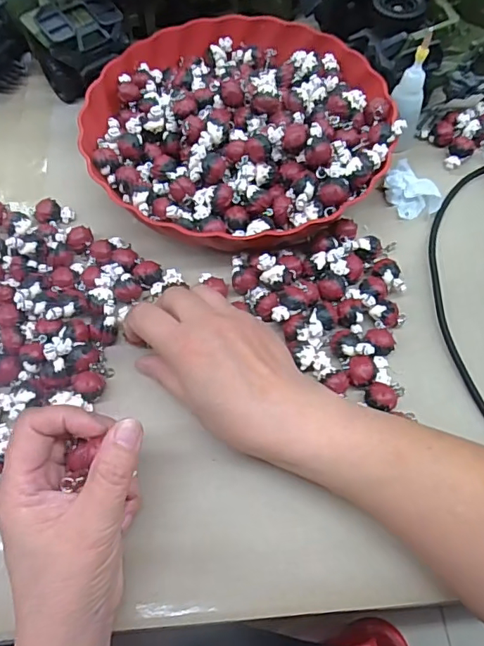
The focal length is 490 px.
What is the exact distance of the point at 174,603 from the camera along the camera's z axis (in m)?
0.28

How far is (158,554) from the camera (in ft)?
0.95

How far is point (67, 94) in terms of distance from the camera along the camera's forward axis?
18.06 inches

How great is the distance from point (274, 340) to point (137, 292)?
11.3 cm

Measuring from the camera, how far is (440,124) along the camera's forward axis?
0.43 meters

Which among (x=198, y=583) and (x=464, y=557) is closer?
(x=464, y=557)

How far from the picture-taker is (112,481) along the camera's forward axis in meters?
0.23

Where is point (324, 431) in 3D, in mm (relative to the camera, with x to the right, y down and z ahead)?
(44, 58, 263)

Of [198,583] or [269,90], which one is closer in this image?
[198,583]

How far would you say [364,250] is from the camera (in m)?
0.37

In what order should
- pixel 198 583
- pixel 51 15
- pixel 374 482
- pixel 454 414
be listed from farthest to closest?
pixel 51 15, pixel 454 414, pixel 198 583, pixel 374 482

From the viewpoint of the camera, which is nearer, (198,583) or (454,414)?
(198,583)

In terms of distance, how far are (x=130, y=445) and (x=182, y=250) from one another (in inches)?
7.74

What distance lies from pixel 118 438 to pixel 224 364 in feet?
0.23

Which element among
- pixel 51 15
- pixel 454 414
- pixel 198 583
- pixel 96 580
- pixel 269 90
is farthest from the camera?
pixel 51 15

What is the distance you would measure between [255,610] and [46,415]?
0.16 meters

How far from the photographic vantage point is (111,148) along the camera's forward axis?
373 millimetres

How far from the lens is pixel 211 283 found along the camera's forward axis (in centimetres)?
35.2

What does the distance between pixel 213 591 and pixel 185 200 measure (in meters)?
0.26

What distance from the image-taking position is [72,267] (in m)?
0.37

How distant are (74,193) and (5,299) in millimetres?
120

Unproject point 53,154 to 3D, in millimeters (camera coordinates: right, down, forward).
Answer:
(-170, -152, 440)

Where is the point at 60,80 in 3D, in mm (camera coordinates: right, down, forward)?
(-167, -223, 449)
